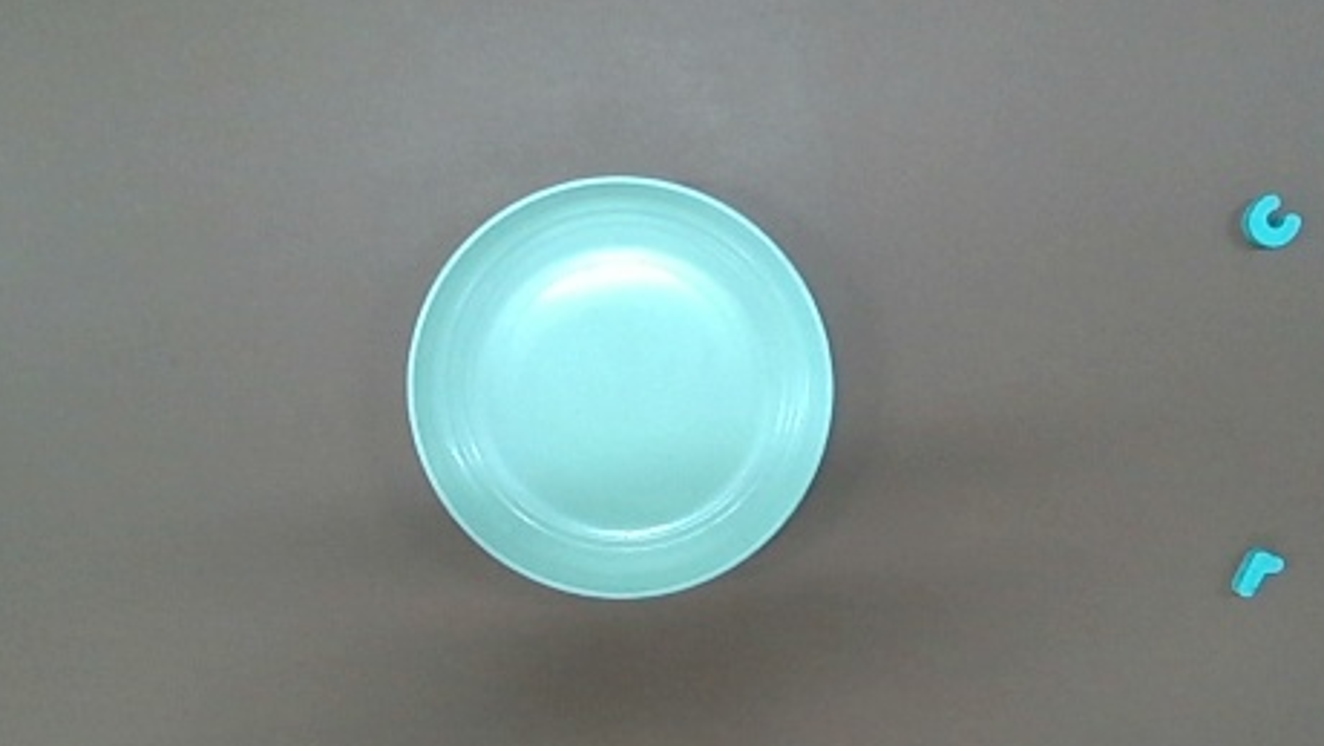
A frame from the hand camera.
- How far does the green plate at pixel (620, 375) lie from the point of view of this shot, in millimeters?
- Roughly 534 mm from the viewpoint.
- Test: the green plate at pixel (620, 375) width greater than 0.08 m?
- yes
